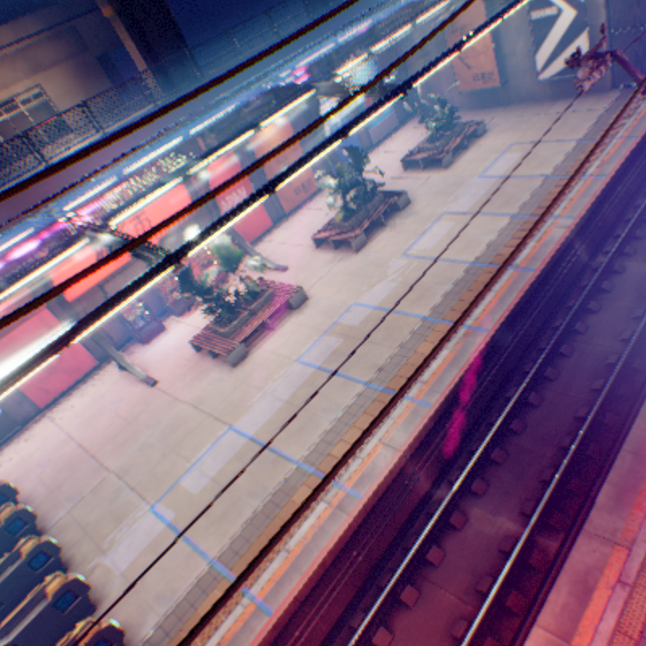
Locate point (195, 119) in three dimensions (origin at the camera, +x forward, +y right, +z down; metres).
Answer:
(19.38, -4.36, -7.16)

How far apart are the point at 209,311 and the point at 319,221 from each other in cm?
883

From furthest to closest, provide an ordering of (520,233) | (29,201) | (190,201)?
(190,201), (29,201), (520,233)

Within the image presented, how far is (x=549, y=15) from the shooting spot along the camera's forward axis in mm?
22903

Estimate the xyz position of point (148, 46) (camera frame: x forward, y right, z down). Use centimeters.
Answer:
(3135, -953, -1547)

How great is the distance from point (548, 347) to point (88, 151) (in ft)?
44.7

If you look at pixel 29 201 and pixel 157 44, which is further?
pixel 157 44

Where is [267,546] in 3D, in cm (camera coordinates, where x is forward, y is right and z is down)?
(232, -23, 100)

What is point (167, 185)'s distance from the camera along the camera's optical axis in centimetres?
1255

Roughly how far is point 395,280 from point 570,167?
28.4 ft

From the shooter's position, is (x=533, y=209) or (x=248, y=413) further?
(x=533, y=209)

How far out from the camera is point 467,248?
18.3 metres

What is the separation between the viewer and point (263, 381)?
17258 millimetres

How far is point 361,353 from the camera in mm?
16161

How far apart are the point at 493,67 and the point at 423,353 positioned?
18957 mm

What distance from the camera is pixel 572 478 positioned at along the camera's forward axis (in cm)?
1107

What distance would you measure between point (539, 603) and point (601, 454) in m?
3.88

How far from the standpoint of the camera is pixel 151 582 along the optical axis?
12.8 metres

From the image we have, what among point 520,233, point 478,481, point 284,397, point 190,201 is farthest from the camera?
point 190,201

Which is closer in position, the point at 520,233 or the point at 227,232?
the point at 520,233

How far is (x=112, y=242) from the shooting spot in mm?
11027

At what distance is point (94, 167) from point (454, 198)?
14.3 m

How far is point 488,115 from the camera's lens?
27.8 m
